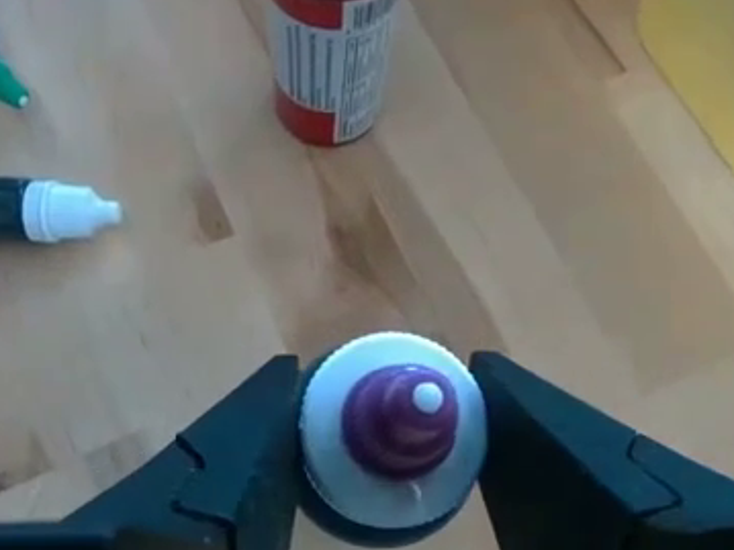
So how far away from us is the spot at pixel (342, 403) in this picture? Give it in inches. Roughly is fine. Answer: 4 inches
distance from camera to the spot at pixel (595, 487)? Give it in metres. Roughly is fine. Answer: 0.07 metres
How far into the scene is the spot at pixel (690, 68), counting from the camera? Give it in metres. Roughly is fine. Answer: 0.22 metres
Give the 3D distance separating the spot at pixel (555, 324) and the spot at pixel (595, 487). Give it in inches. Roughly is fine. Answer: 5 inches
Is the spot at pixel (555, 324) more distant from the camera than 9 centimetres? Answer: Yes
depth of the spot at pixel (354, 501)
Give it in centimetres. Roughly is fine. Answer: 9 centimetres
